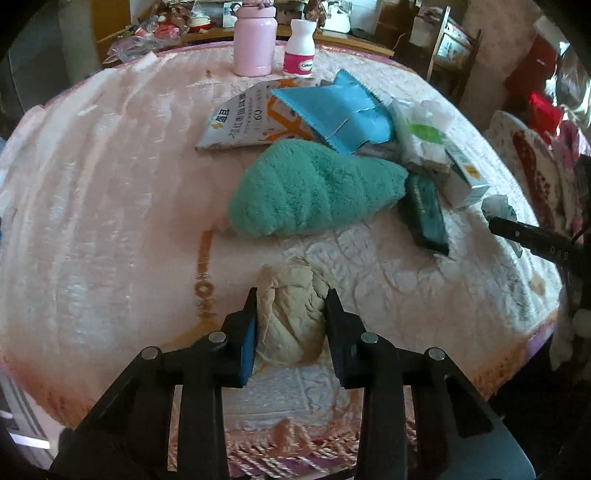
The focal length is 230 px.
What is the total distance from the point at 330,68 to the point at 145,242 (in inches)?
17.97

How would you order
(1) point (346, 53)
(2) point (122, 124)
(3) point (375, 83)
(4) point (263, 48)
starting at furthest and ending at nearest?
(1) point (346, 53)
(3) point (375, 83)
(4) point (263, 48)
(2) point (122, 124)

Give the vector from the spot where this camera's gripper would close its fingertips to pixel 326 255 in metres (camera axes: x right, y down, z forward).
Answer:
(0.023, -0.026, 0.019)

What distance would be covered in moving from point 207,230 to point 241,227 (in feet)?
0.101

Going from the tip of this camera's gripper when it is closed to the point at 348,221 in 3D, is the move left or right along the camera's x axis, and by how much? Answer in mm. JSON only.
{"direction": "right", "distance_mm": 38}

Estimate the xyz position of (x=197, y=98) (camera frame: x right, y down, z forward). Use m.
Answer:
(-0.129, -0.195, 0.244)

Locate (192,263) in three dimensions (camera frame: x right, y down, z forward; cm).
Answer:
(-6.4, 1.4, 13.6)

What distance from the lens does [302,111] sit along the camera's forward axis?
0.460 ft

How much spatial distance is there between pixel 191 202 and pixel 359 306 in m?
0.140

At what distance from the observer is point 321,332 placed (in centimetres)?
9.9

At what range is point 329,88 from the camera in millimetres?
137

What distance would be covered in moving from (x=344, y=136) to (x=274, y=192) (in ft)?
0.229

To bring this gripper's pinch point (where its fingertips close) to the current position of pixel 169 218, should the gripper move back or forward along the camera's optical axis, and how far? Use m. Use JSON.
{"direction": "forward", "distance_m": 0.019}

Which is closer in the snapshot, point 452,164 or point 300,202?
point 300,202

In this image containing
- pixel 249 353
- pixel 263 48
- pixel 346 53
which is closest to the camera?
pixel 249 353

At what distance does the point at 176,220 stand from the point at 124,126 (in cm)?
20.0

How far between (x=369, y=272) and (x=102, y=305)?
0.616ft

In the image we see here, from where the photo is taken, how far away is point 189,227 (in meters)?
0.148

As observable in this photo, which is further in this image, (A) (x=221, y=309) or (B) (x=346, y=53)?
(B) (x=346, y=53)

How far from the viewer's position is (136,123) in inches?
8.29

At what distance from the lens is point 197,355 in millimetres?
66

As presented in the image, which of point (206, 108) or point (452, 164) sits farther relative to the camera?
point (206, 108)

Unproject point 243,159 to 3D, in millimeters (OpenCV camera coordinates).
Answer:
(-43, -71, 186)

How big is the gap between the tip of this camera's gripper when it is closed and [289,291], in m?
0.030

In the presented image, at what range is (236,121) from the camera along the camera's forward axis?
0.191 m

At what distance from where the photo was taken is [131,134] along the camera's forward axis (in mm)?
198

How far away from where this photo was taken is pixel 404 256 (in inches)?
6.15
